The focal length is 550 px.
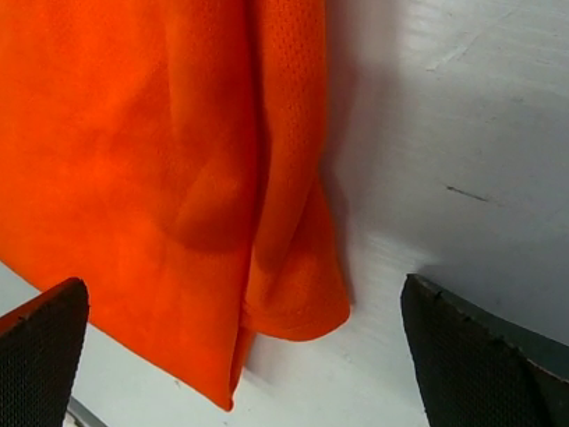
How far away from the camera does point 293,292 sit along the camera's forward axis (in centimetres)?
15.6

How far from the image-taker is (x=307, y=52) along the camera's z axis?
117mm

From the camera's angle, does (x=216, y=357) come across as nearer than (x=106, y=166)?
No

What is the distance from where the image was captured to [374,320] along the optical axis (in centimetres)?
16.5

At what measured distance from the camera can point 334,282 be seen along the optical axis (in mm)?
158

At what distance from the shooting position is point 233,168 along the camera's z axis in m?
0.137

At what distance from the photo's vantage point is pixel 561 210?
11.6 centimetres

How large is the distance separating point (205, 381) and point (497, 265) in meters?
0.122

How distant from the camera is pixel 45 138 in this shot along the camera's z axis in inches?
6.97

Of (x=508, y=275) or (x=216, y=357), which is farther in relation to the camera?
(x=216, y=357)

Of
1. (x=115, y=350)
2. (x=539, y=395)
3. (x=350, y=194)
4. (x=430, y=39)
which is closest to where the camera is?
(x=539, y=395)

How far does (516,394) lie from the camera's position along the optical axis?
0.287 feet

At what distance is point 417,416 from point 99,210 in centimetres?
12.1

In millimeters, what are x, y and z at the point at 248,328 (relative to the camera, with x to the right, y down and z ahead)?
(-12, 38, 180)

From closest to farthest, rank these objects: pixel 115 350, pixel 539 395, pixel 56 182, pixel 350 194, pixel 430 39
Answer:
1. pixel 539 395
2. pixel 430 39
3. pixel 350 194
4. pixel 56 182
5. pixel 115 350

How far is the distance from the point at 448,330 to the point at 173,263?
8.9 cm

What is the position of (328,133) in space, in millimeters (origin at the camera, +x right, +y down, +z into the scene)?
(11, -21, 143)

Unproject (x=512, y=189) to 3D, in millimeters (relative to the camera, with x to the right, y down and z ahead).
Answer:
(49, -5, 120)

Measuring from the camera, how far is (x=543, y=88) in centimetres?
10.7

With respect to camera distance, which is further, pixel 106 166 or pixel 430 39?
pixel 106 166

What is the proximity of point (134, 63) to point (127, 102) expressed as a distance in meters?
0.012

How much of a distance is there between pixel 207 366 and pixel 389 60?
13.0 cm

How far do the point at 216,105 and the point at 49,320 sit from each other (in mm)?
61
